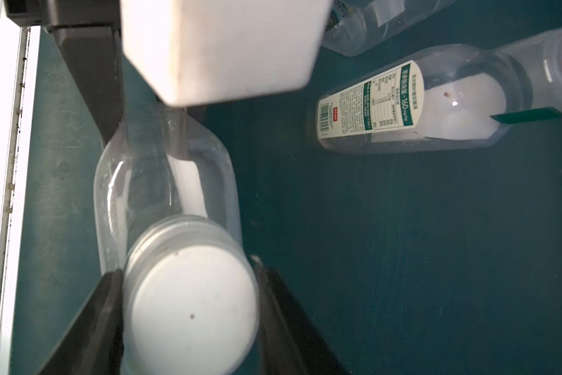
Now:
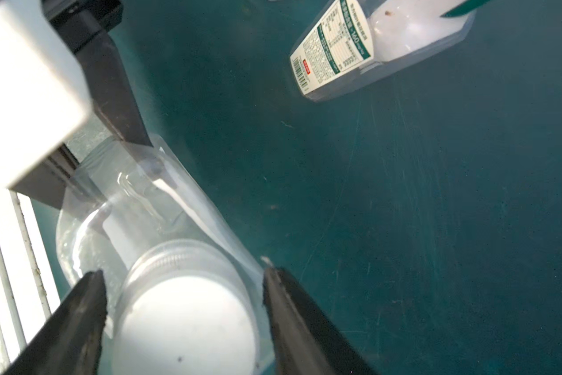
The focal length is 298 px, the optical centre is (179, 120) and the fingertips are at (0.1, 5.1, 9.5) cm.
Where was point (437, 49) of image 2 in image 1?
[458, 146]
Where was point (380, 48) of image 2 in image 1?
[426, 121]
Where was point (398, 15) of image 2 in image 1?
[455, 99]
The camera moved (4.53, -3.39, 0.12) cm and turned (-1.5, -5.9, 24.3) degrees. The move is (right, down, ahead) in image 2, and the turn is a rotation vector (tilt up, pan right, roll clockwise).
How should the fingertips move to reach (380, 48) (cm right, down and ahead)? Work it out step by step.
Match in image 1: (426, 121)
Lens distortion: small
With the camera's turn undone = (426, 121) rotated by (1.5, 5.9, -24.3) degrees = (457, -6)
Shift in x = 457 − 380 = 77 px
Pixels from centre = 457 − 179 = 278 px
Depth = (focal length × move right − pixels from centre × move ahead) / shift = (298 × 4.53 − 278 × 0.12) / 77 = (1349.94 − 33.36) / 77 = 1316.58 / 77 = 17.1 cm
Right of the camera ≈ 11.6 cm
Down from the camera ≈ -3.8 cm
From the fingertips = (right, down, depth) − fingertips = (11.6, -3.8, 17.1) − (0.1, 5.1, 9.5) = (11.5, -8.9, 7.6) cm
If I closed now, would that point be between the fingertips? no
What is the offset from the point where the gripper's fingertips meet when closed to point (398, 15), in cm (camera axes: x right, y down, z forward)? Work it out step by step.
Match in image 1: (455, 99)
Lens distortion: small
With the camera's turn undone = (455, 99) rotated by (1.5, 5.9, -24.3) degrees = (480, -43)
Shift in x = 480 − 398 = 82 px
Pixels from centre = 480 − 179 = 301 px
Depth = (focal length × move right − pixels from centre × move ahead) / shift = (298 × 4.53 − 301 × 0.12) / 82 = (1349.94 − 36.12) / 82 = 1313.82 / 82 = 16.0 cm
Right of the camera ≈ 11.8 cm
Down from the camera ≈ -5.2 cm
From the fingertips = (right, down, depth) − fingertips = (11.8, -5.2, 16.0) − (0.1, 5.1, 9.5) = (11.7, -10.3, 6.5) cm
If I closed now, would that point be between the fingertips? no
